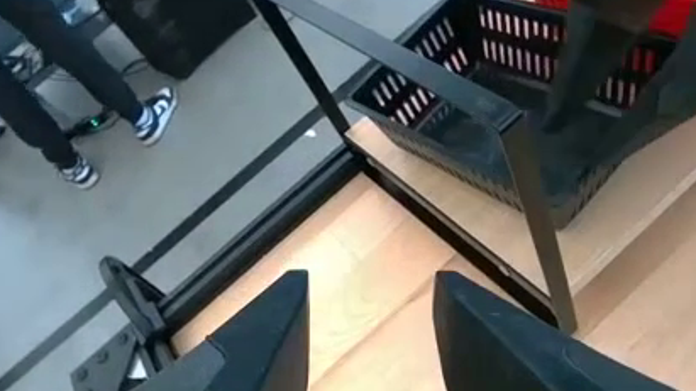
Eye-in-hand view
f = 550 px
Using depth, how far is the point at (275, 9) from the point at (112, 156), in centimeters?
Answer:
Around 240.8 cm.
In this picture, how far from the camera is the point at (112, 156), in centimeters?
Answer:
Around 250.1 cm.
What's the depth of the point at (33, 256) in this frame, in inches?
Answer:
Around 91.0 in.
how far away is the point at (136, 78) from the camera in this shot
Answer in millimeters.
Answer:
Around 2842 mm.
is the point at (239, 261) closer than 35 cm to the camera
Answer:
No.
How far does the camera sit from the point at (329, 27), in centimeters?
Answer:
Around 26.4 cm.
